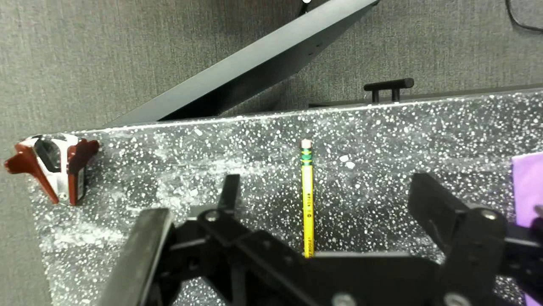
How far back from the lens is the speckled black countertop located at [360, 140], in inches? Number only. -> 9.5
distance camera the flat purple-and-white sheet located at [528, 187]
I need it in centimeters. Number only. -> 24.3
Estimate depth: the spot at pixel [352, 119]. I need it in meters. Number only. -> 0.238
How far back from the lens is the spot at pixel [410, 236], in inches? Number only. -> 9.9
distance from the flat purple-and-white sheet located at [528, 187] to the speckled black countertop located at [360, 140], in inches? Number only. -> 5.4
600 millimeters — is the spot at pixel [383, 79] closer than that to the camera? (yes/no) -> no
